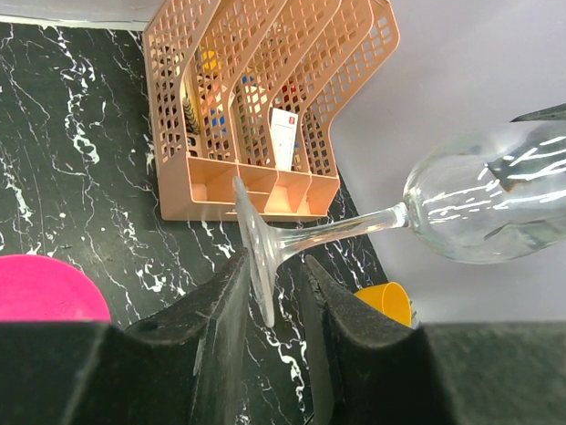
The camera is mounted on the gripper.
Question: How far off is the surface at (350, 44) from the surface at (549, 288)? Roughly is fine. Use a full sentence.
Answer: The actual distance between the surface at (549, 288) and the surface at (350, 44) is close to 59 cm.

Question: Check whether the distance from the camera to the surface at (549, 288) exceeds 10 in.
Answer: Yes.

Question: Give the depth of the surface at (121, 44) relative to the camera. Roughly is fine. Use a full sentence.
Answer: The surface at (121, 44) lies at roughly 55 cm from the camera.

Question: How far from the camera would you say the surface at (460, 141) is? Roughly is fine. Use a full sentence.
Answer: The camera sees the surface at (460, 141) at a depth of 17 cm.

